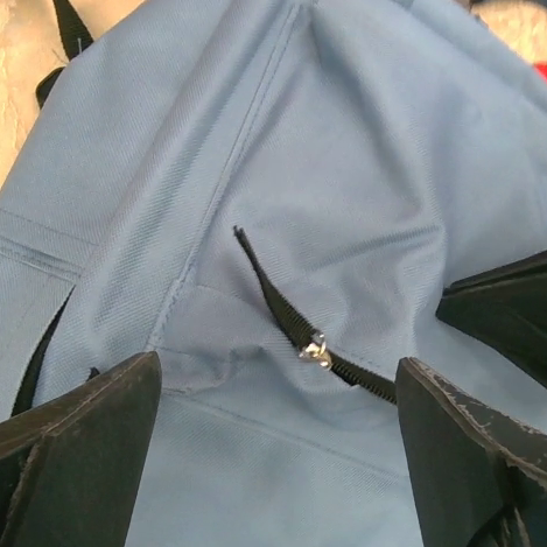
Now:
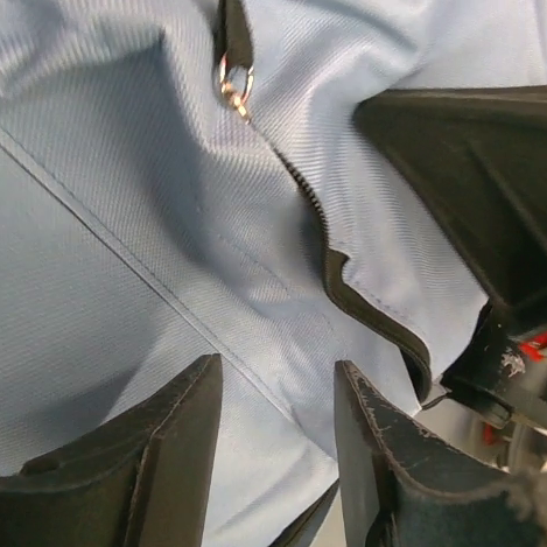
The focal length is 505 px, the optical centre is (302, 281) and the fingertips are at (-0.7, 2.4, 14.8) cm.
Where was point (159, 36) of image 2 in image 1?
[259, 348]
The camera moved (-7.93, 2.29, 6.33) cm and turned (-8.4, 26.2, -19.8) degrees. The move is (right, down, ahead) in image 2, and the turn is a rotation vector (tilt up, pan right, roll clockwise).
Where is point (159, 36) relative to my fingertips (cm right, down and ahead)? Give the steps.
Match in image 1: (259, 348)
Lens distortion: small
With the camera's turn undone = (259, 348) rotated by (8.4, -26.2, 19.8) degrees = (-8, 212)
Disparity in y = 212 - 36 = 176 px
Pixels from centre = 212 - 281 = -69 px
Depth = (focal length × move down - pixels from centre × move ahead) / disparity = (505 × 2.29 - (-69) × 6.33) / 176 = (1156.45 - (-436.77)) / 176 = 1593.22 / 176 = 9.1 cm
Right of the camera = (x - centre x) × depth / focal length = (159 - 302) × 9.1 / 505 = -2.6 cm
Down from the camera = (y - centre y) × depth / focal length = (36 - 281) × 9.1 / 505 = -4.4 cm
Offset = (right, down, depth) - fingertips = (-2.6, -4.4, 9.1) - (-0.7, 2.4, 14.8) = (-1.9, -6.8, -5.7) cm
Between the fingers? no
